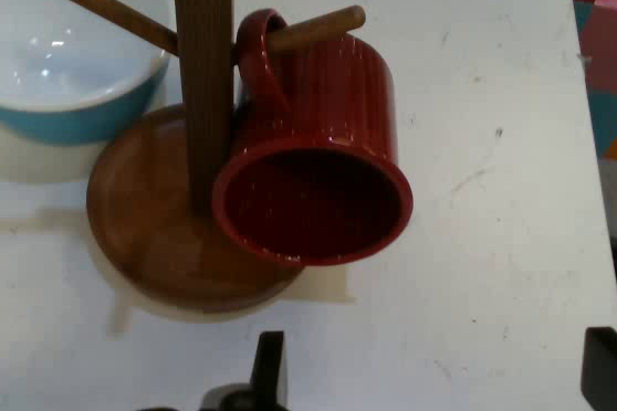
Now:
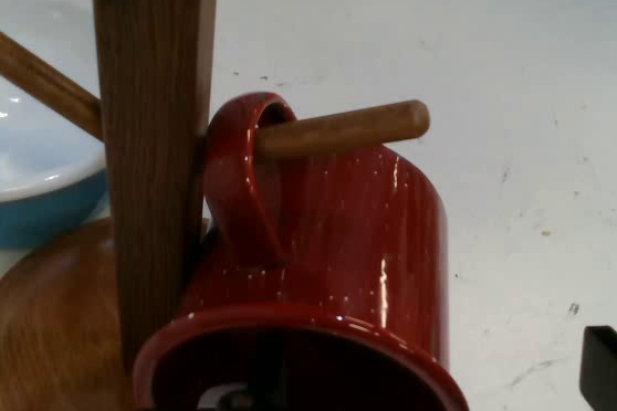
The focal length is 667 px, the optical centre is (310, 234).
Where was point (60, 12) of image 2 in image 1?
out of view
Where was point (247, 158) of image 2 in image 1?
[263, 52]
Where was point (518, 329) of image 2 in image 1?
[458, 152]
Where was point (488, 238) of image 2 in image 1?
[433, 89]
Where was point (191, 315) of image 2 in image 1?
[245, 150]
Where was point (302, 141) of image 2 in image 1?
[293, 39]
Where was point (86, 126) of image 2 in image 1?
[165, 47]
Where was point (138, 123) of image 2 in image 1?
[200, 41]
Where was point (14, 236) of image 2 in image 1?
[95, 132]
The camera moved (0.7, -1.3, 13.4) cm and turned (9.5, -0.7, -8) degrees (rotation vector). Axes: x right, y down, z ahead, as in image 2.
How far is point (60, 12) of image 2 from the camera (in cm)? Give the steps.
In image 1: out of view, so can't triangulate
Depth by eye ≈ 38.6 cm
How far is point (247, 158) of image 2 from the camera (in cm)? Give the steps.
In image 1: (263, 52)
Lens distortion: small
Corrected for the turn = (263, 52) rotated by (-9.5, 0.7, 8) degrees = (290, 162)
Shift in x = 290 − 247 = 43 px
Pixels from centre = 290 − 310 = -20 px
Depth = (focal length × move right − pixels from centre × move ahead) ÷ shift = (667 × 0.7 − (-20) × 13.4) ÷ 43 = (466.9 − (-268)) ÷ 43 = 734.9 ÷ 43 = 17.1 cm
